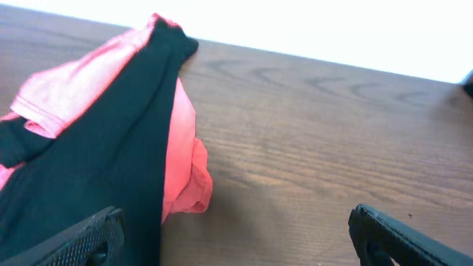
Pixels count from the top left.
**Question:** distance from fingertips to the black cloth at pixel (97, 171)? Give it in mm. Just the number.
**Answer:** 208

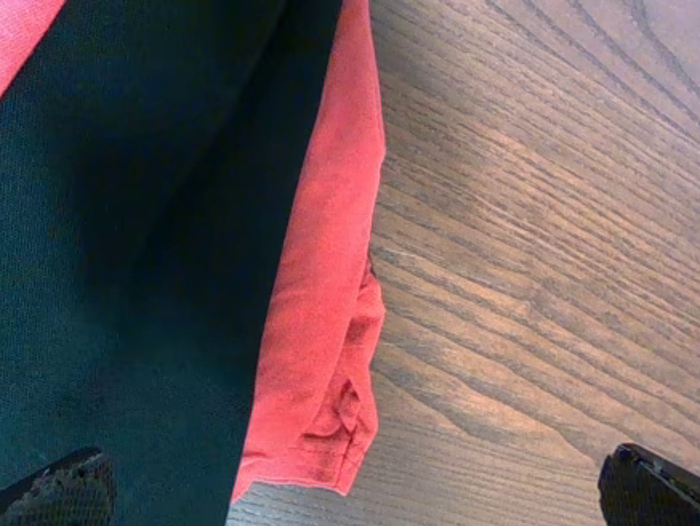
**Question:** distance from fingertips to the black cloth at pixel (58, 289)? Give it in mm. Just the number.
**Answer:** 119

